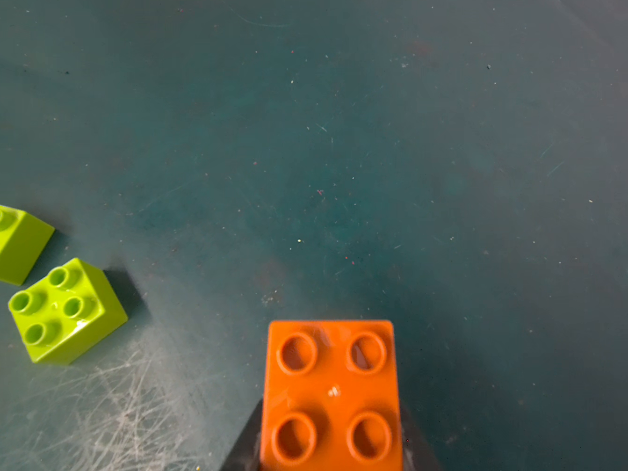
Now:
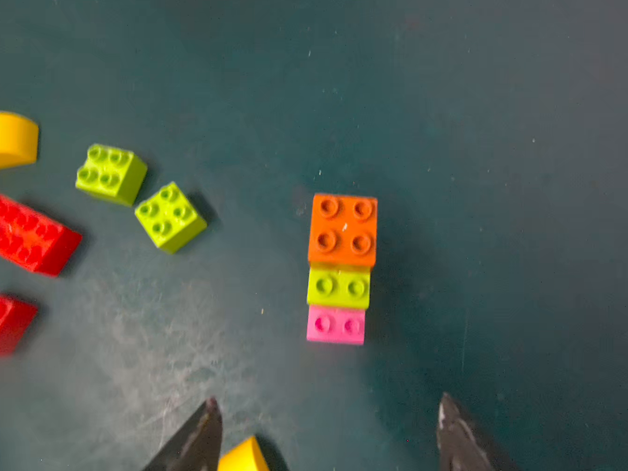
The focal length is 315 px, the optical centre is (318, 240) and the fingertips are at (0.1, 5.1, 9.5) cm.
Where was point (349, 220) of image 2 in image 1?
[341, 378]
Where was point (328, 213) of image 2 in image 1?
[297, 368]
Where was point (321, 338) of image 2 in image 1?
out of view
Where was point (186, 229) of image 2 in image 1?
[84, 332]
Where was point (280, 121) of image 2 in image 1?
[246, 168]
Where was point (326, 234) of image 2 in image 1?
[295, 420]
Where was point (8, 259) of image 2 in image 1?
out of view
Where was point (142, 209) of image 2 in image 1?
[18, 300]
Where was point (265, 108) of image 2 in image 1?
[227, 151]
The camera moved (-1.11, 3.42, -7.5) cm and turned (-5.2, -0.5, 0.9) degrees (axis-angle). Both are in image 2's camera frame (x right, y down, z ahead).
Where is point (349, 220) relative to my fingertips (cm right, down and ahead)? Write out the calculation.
In image 1: (341, 378)
Lens distortion: small
Corrected for the turn = (341, 378) rotated by (5.2, 0.5, -0.9) degrees = (345, 345)
Parallax in y = 345 - 220 = 125 px
Pixels from centre = 345 - 240 = 105 px
Depth = (focal length * move down - pixels from centre * move ahead) / parallax = (315 * 3.42 - 105 * (-7.5)) / 125 = (1077.3 - (-787.5)) / 125 = 1864.8 / 125 = 14.9 cm
Right of the camera = (x - centre x) * depth / focal length = (349 - 318) * 14.9 / 315 = 1.5 cm
Down from the camera = (y - centre y) * depth / focal length = (220 - 240) * 14.9 / 315 = -0.9 cm
Offset = (right, down, depth) - fingertips = (1.5, -0.9, 14.9) - (0.1, 5.1, 9.5) = (1.4, -6.0, 5.4) cm
Between the fingers? no
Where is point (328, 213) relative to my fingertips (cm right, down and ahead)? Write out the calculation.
In image 1: (297, 368)
Lens distortion: small
Corrected for the turn = (297, 368) rotated by (5.2, 0.5, -0.9) degrees = (302, 336)
Parallax in y = 336 - 213 = 123 px
Pixels from centre = 336 - 240 = 96 px
Depth = (focal length * move down - pixels from centre * move ahead) / parallax = (315 * 3.42 - 96 * (-7.5)) / 123 = (1077.3 - (-720)) / 123 = 1797.3 / 123 = 14.6 cm
Right of the camera ≈ 0.5 cm
Down from the camera ≈ -1.1 cm
Offset = (right, down, depth) - fingertips = (0.5, -1.1, 14.6) - (0.1, 5.1, 9.5) = (0.4, -6.2, 5.1) cm
Between the fingers? no
